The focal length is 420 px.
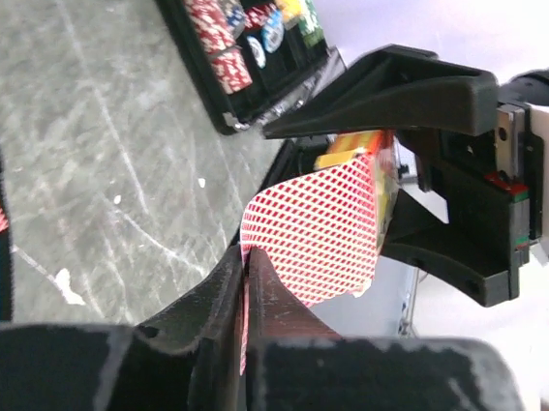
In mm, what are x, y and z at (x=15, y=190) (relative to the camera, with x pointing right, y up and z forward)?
(-180, 10, 286)

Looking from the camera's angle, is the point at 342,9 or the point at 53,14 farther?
the point at 342,9

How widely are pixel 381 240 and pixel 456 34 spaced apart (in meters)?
0.603

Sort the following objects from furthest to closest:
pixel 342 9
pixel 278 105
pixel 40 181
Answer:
pixel 342 9
pixel 278 105
pixel 40 181

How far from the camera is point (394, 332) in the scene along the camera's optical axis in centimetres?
85.0

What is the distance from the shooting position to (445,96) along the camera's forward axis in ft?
0.531

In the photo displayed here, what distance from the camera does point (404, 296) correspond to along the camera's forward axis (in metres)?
0.915

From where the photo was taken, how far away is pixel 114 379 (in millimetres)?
32

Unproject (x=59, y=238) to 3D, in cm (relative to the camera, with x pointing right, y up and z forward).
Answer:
(-16.1, -2.5, 30.8)

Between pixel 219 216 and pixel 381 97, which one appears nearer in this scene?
pixel 381 97

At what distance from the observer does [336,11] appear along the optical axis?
0.715 metres

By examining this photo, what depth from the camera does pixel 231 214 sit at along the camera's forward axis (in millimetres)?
475

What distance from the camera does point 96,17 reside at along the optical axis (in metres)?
0.356

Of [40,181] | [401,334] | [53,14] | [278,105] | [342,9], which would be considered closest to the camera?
[40,181]

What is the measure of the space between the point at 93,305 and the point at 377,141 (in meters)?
0.256

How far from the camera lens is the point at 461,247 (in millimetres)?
212

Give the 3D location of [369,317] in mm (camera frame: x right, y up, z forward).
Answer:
(170, -202, 752)

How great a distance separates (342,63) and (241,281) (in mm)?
729

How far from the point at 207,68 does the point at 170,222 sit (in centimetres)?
16.2

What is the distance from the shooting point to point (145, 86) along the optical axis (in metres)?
0.393

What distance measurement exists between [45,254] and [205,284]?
0.806 ft

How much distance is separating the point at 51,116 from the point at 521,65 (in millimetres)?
696

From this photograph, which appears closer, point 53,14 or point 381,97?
point 381,97
